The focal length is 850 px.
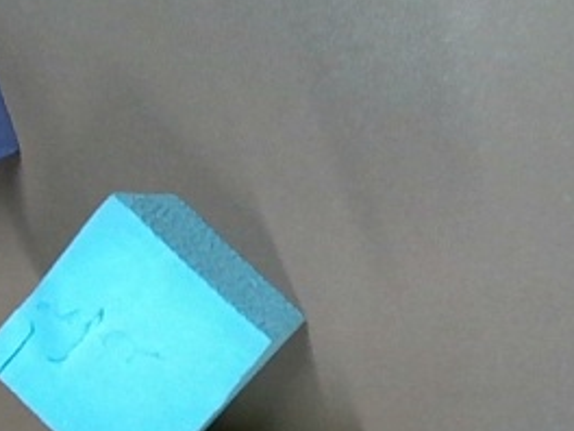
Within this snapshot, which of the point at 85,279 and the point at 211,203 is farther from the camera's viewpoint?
the point at 211,203

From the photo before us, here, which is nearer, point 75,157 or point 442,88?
point 442,88

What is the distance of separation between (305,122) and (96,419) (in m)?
0.11

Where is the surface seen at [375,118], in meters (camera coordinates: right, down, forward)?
(0.027, -0.029, 0.268)

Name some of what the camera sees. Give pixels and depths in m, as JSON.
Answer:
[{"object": "light blue block", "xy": [140, 340], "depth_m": 0.222}]

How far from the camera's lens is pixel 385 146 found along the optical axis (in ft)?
0.88

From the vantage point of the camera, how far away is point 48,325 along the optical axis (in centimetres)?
22.7

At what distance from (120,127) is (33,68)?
3.6cm

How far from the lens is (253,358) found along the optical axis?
217 mm

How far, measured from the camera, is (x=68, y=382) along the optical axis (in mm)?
226

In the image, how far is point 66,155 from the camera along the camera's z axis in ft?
0.94

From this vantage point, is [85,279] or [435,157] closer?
[85,279]

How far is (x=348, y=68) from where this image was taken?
0.27 metres

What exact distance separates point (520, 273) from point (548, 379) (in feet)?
0.11

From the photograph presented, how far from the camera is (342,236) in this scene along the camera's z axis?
271 millimetres

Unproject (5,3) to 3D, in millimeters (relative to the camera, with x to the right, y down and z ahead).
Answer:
(-93, -69, 289)

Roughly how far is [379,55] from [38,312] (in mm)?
128

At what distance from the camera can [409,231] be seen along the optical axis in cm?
26.7
